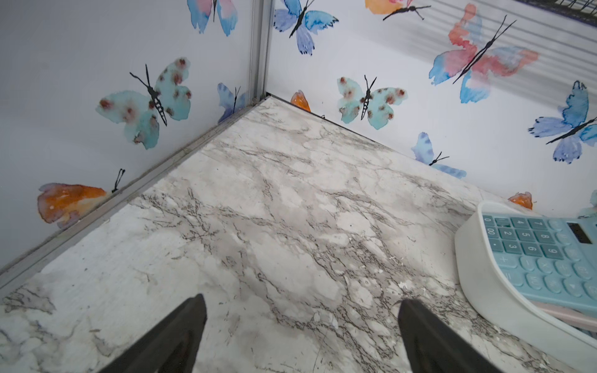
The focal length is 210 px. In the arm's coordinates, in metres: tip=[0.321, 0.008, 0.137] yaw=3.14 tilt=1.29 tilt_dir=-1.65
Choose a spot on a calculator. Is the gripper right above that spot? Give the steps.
Calculator: at (543, 255)
Spot straight below the gripper: (264, 363)
Error right in the image ≈ 0.303 m
Error up in the image ≈ 0.089 m
Image right, in the arm's axes = (cos(yaw), sin(yaw)) = (cos(3.14), sin(3.14)) = (-1.000, 0.002)
Image up, in the arm's axes = (-sin(yaw), cos(yaw)) = (-0.002, -1.000)
Move = error right × image right + error up × image up = 0.303 × (-1.000, 0.002) + 0.089 × (-0.002, -1.000) = (-0.303, -0.088) m
Goal = tip + move = (0.321, 0.008) + (-0.303, -0.088) = (0.018, -0.080) m
Length of the move = √((-0.303)² + (-0.088)²) = 0.316 m
Lined up (within 0.02 m)? 0.316 ≥ 0.02, so no
